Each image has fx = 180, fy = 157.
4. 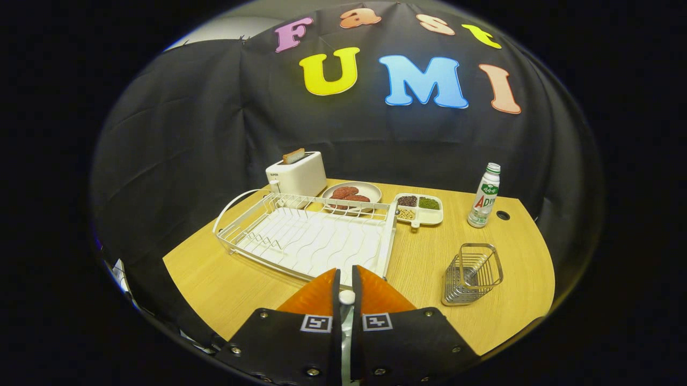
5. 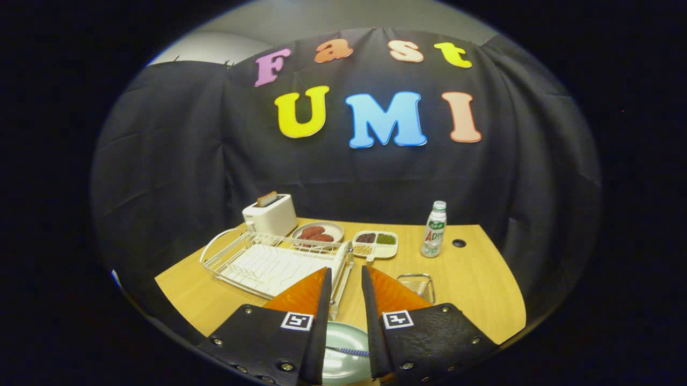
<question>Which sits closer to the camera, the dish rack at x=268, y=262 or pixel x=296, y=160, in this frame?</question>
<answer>the dish rack at x=268, y=262</answer>
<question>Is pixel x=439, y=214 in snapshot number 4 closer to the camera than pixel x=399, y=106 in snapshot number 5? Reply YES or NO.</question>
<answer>YES</answer>
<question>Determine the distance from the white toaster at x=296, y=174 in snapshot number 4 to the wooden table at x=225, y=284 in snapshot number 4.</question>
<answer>406 mm</answer>
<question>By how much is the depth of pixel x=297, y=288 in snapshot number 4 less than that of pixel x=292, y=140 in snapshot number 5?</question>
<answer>530 mm</answer>
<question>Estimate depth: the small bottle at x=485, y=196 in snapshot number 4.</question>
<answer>346 mm</answer>
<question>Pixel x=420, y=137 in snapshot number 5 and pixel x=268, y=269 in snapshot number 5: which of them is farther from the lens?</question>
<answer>pixel x=420, y=137 in snapshot number 5</answer>
